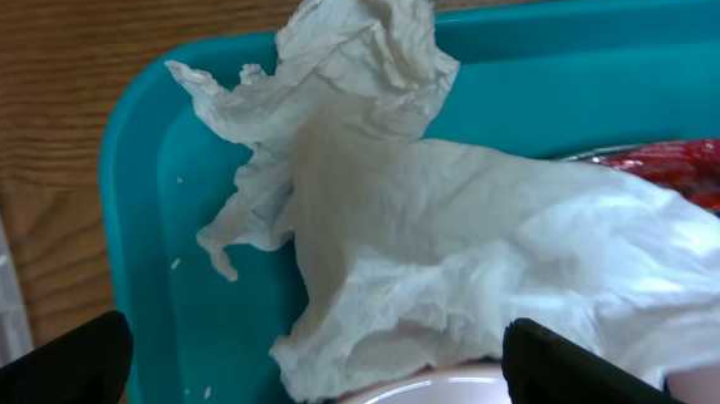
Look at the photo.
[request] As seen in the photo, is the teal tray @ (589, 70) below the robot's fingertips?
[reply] No.
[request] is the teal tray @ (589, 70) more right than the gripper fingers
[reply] Yes
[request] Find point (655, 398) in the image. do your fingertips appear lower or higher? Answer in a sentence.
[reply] The fingertips are higher in the image.
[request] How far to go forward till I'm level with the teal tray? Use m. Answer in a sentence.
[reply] For the fingertips to be even with the teal tray, the arm must advance 0.07 m.
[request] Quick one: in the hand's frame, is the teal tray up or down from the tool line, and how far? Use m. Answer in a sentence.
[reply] Relative to where the jaws point in the wrist view, the teal tray is 0.05 m up.
